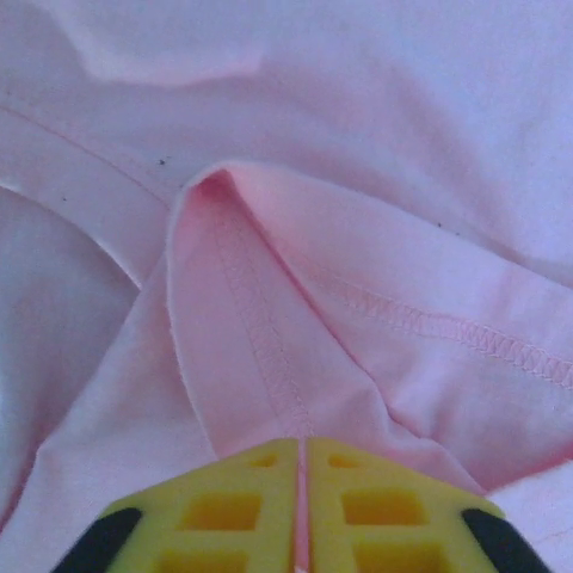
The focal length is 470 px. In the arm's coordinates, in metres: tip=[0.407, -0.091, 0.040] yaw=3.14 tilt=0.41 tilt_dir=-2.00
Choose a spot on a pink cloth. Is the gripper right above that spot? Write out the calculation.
Pink cloth: at (210, 229)
Going straight down, the gripper lands at: (291, 438)
Gap right in the image ~ -0.016 m
Gap up in the image ~ 0.046 m
Image right, in the arm's axes = (cos(yaw), sin(yaw)) = (cos(3.14), sin(3.14)) = (-1.000, 0.002)
Image up, in the arm's axes = (-sin(yaw), cos(yaw)) = (-0.002, -1.000)
Move = gap right * image right + gap up * image up = -0.016 * (-1.000, 0.002) + 0.046 * (-0.002, -1.000) = (0.016, -0.046) m
Goal = tip + move = (0.407, -0.091) + (0.016, -0.046) = (0.423, -0.137) m
Length of the move = sqrt(0.016**2 + (-0.046)**2) = 0.049 m
Lined up (within 0.02 m)? 0.049 >= 0.02, so no
